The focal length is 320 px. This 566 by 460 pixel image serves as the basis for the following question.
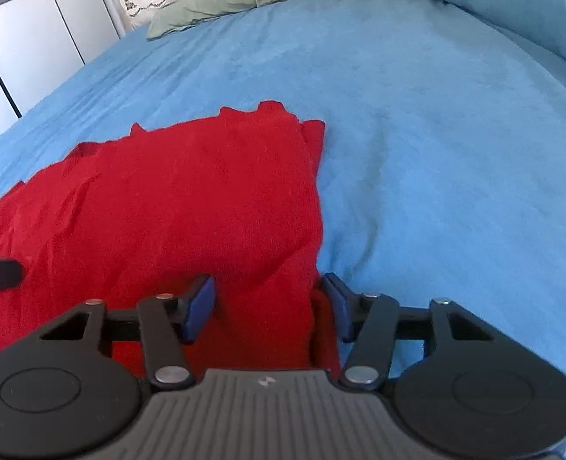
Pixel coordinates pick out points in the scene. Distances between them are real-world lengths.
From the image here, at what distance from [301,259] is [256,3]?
1031 mm

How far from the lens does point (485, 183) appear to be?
0.562 ft

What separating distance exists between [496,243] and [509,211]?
0.093 ft

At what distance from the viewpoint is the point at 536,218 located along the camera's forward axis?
0.142 metres

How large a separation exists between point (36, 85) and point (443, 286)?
1.760m

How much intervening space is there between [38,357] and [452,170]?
0.222 metres

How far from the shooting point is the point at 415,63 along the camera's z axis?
1.015ft

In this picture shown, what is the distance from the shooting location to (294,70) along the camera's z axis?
0.382 metres

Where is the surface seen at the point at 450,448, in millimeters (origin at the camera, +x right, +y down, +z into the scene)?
(28, 36, 39)

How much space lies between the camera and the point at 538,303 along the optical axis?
0.111m

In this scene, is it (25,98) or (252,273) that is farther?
(25,98)

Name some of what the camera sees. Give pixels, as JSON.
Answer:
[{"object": "garment", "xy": [174, 207]}]

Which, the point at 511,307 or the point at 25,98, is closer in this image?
the point at 511,307

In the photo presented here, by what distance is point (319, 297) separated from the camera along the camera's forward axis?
132mm

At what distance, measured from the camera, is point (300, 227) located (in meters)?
0.153

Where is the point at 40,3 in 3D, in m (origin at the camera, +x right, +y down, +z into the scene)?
(-1.181, -1.102, 0.943)

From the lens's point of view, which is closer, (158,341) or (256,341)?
(158,341)

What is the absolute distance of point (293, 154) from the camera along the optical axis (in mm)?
183
